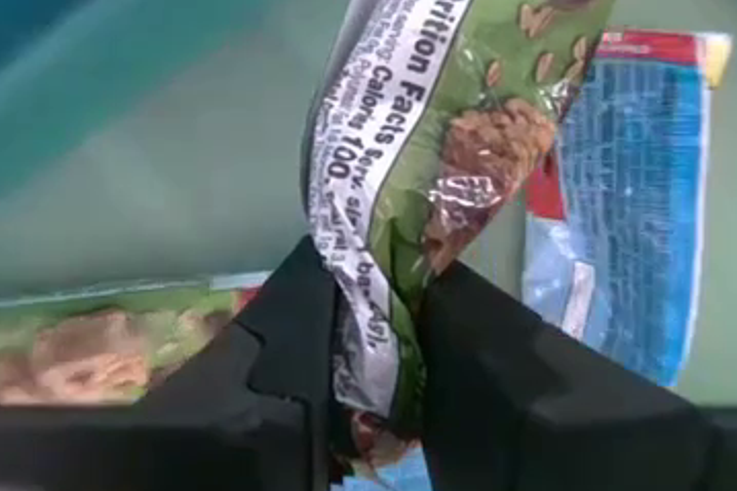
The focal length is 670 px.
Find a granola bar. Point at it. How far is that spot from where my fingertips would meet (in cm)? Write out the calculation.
Where the fingertips would meet: at (366, 278), depth ≈ 10.9 cm
Granola bar: at (460, 101), depth ≈ 8.2 cm
Ahead = object depth - fingertip depth = 8.2 - 10.9 = -2.7 cm
Right of the fingertips ≈ 0.9 cm
Down from the fingertips ≈ -2.6 cm
Total distance = √(ahead² + right² + down²) = √((-2.7)² + 0.9² + (-2.6)²) = 3.9 cm
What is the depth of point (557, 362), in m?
0.07
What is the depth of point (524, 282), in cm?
16.1
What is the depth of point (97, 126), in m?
0.16
